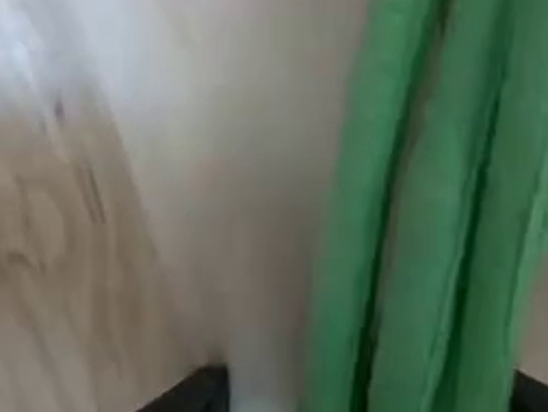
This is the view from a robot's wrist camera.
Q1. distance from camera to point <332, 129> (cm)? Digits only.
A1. 8.9

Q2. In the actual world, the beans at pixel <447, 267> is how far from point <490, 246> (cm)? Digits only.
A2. 0.6

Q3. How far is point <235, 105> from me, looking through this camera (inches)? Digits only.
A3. 3.5

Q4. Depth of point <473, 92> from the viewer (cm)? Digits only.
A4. 8.1

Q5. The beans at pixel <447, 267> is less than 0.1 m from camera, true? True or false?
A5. true

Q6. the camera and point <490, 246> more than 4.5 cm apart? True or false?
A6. true

